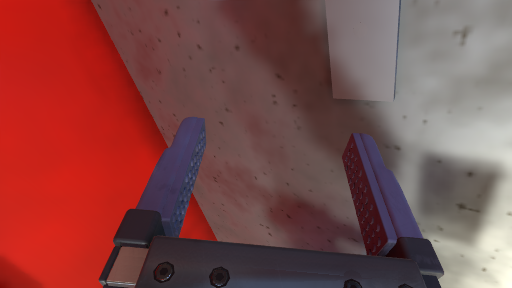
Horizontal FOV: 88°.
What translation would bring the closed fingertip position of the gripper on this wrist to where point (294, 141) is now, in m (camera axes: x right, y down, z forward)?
(0.035, 0.000, 0.181)

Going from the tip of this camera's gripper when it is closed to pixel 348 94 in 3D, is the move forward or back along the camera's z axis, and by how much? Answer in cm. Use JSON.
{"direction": "forward", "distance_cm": 10.2}

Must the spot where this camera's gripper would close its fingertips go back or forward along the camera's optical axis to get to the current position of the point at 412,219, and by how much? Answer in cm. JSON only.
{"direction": "back", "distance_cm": 4.0}

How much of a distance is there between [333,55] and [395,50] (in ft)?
0.151

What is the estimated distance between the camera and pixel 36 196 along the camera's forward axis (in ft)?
1.240

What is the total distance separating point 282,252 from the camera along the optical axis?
67 millimetres

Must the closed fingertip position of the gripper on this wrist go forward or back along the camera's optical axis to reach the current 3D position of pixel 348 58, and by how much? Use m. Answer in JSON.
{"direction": "forward", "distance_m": 0.083}

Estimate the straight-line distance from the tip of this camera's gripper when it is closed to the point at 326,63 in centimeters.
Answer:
13.3

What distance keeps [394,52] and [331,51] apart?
1.85 inches

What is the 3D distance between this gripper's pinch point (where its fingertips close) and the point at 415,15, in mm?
137

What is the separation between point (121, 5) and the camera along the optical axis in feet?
1.106

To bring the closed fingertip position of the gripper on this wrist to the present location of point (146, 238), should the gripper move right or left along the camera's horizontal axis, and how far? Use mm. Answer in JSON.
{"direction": "left", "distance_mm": 41}

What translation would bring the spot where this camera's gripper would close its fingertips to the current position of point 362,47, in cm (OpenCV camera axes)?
(7.2, -7.1, 7.2)

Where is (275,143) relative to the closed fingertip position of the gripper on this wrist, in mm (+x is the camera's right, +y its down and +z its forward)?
(15, 2, 202)

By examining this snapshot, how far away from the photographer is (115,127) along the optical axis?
454mm

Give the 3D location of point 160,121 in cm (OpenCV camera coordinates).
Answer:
(-16.8, -3.9, 46.4)

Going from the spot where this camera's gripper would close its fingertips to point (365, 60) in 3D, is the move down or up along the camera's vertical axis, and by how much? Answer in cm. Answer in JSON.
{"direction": "up", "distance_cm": 6.2}

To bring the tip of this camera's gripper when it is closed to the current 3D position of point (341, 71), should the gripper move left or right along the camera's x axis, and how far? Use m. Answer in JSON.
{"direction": "right", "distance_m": 0.062}

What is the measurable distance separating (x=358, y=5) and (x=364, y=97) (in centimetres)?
7.3

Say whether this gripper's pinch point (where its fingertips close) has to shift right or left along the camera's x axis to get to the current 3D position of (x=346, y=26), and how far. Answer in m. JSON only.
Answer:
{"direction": "right", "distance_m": 0.058}
